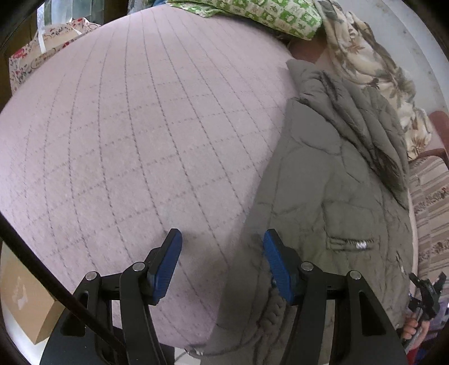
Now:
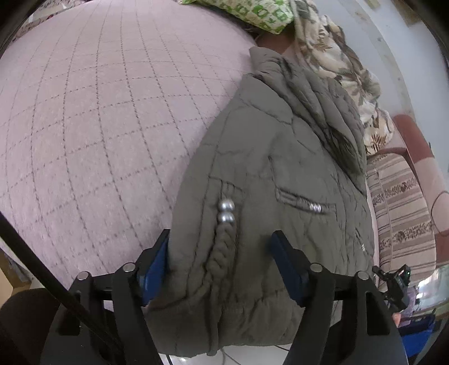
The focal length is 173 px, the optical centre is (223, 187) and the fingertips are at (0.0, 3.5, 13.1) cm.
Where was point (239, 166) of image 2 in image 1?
[293, 224]
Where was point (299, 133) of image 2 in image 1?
[348, 163]
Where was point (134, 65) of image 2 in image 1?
[171, 104]
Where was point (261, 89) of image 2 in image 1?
[309, 118]
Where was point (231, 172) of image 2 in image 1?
[286, 232]
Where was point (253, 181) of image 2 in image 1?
[306, 236]
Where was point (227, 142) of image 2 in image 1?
[282, 201]
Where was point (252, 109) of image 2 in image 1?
[303, 148]
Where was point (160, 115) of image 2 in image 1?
[211, 168]
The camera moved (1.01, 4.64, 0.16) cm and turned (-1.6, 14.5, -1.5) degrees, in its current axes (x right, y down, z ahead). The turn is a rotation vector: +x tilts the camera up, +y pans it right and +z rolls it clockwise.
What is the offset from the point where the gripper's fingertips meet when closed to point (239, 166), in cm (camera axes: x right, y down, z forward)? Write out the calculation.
In image 1: (293, 224)
Lens distortion: small
With the camera's turn undone = (293, 224) rotated by (1.6, -14.5, 1.5) degrees = (245, 218)
Parallax in y = 218 − 166 = 52 px
Pixels from centre = 218 − 187 = 31 px
Depth = (focal length × move down − pixels from centre × move ahead) / parallax = (173 × 4.64 − 31 × 0.16) / 52 = (802.72 − 4.96) / 52 = 797.76 / 52 = 15.3 cm
Right of the camera = (x − centre x) × depth / focal length = (239 − 223) × 15.3 / 173 = 1.4 cm
Down from the camera = (y − centre y) × depth / focal length = (166 − 187) × 15.3 / 173 = -1.9 cm
Offset = (right, down, depth) − fingertips = (1.4, -1.9, 15.3) − (0.0, 3.5, 13.1) = (1.4, -5.4, 2.2) cm
Between the fingers? no
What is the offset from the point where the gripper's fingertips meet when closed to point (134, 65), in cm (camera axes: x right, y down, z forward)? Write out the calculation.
In image 1: (171, 104)
Lens distortion: too large to triangulate
Depth by eye ≈ 14.7 cm
Right of the camera ≈ -10.6 cm
Down from the camera ≈ -14.6 cm
Offset = (right, down, depth) − fingertips = (-10.6, -14.6, 14.7) − (0.0, 3.5, 13.1) = (-10.6, -18.1, 1.6) cm
Between the fingers? no
